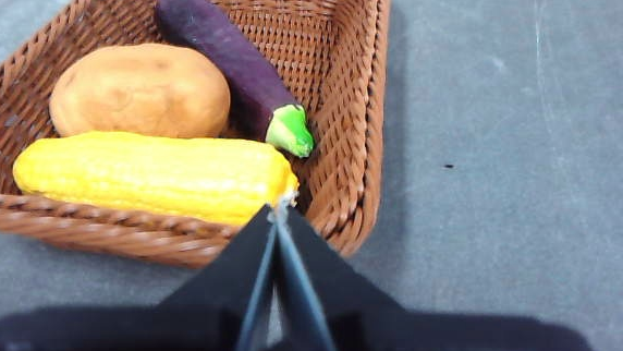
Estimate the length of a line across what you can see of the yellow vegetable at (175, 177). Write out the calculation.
Physical size ~ 13.3 cm
Edge pixels: (13, 167), (298, 185)
Size in the image = sqrt((298 - 13)**2 + (185 - 167)**2) = 286 px
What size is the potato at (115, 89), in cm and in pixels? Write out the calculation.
Physical size ~ 8.8 cm
Edge pixels: (54, 88), (229, 91)
Size in the image = sqrt((229 - 54)**2 + (91 - 88)**2) = 175 px
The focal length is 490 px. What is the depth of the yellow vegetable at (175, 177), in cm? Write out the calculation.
Depth = focal length * physical size / size in the image = 490 * 13.3 / 286 = 22.8 cm
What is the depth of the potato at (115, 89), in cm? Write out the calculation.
Depth = focal length * physical size / size in the image = 490 * 8.8 / 175 = 24.6 cm
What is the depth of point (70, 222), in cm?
18.3
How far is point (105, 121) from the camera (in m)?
0.24
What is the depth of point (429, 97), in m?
0.34
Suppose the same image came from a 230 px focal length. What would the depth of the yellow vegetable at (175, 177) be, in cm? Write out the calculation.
Depth = focal length * physical size / size in the image = 230 * 13.3 / 286 = 10.7 cm
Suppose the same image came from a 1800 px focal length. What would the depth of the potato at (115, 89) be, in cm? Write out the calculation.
Depth = focal length * physical size / size in the image = 1800 * 8.8 / 175 = 90.5 cm
